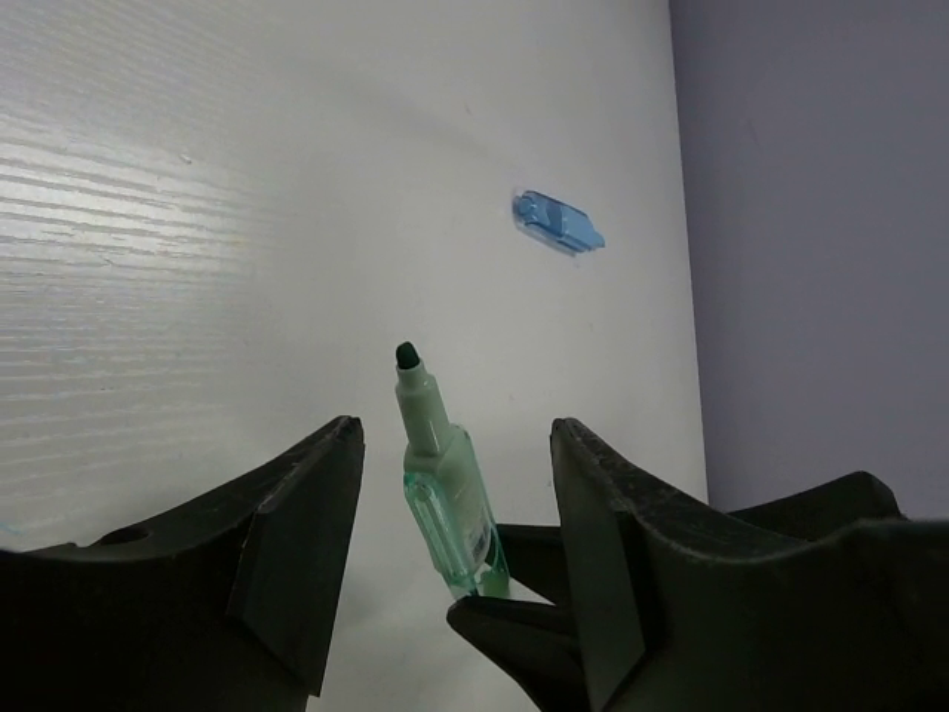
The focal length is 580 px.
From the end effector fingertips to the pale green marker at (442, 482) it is 19 millimeters.
